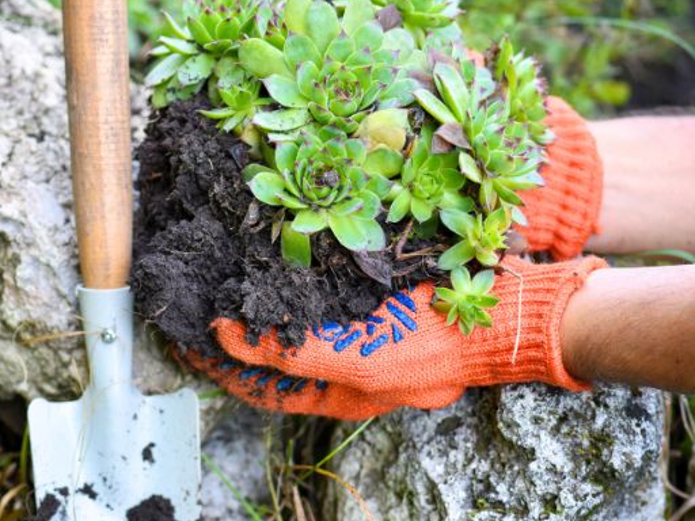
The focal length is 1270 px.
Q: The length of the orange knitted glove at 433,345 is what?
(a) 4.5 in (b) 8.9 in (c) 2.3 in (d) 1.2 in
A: b
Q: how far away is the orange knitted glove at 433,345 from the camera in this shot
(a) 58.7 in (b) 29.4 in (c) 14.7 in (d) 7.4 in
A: b
